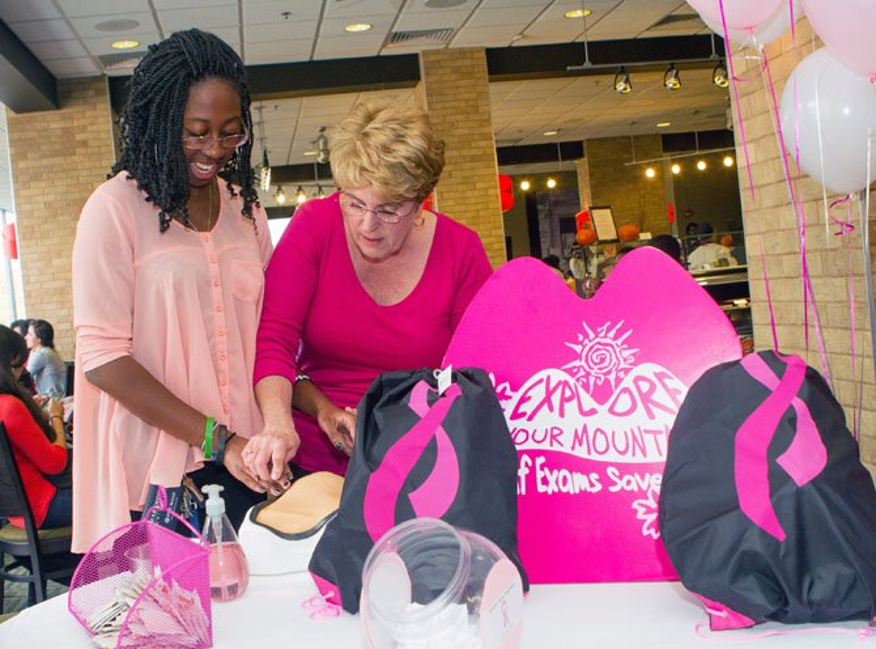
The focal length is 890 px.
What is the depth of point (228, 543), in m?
1.239
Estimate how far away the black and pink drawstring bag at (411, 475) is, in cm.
112.1
